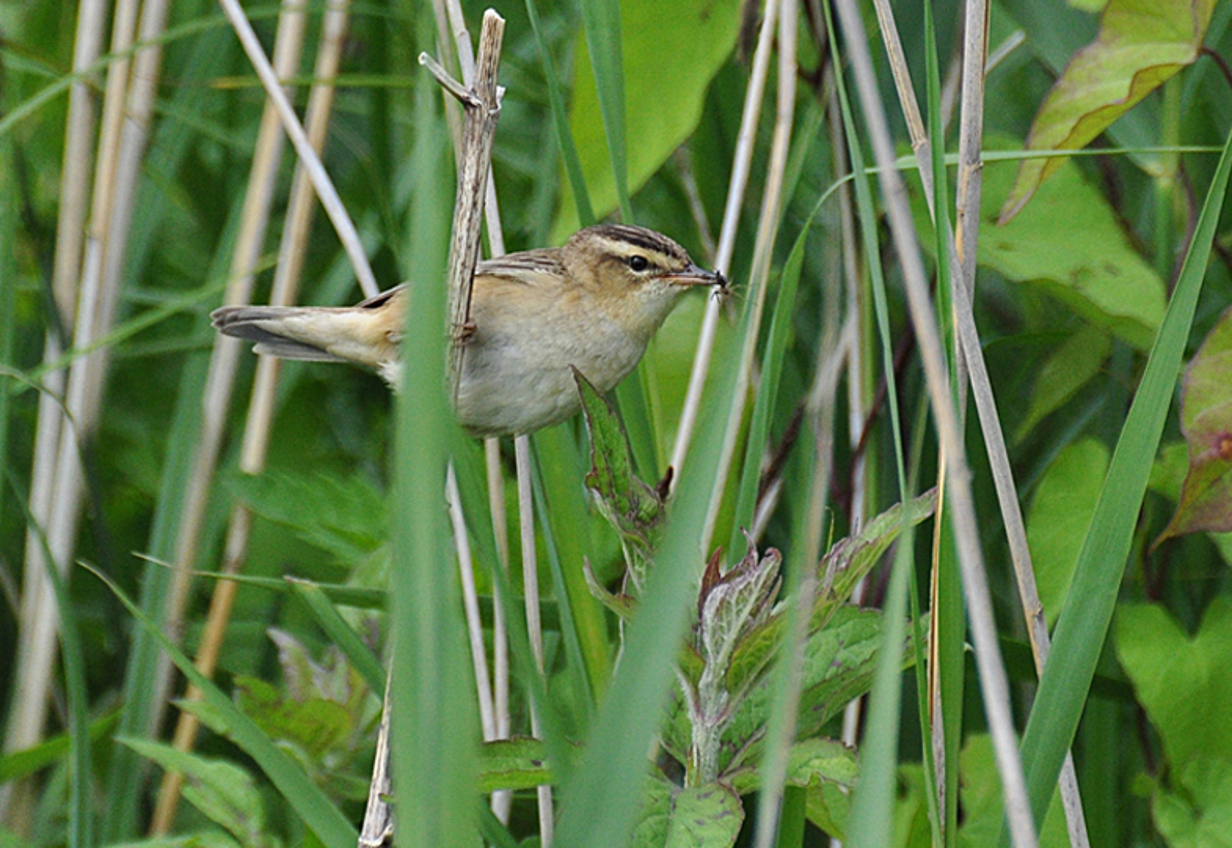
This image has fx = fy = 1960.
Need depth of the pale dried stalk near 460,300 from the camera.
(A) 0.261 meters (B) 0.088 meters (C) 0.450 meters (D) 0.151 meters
(C)
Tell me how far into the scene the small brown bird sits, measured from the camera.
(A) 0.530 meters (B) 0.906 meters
(A)
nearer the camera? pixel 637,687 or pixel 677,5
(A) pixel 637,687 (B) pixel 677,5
(A)
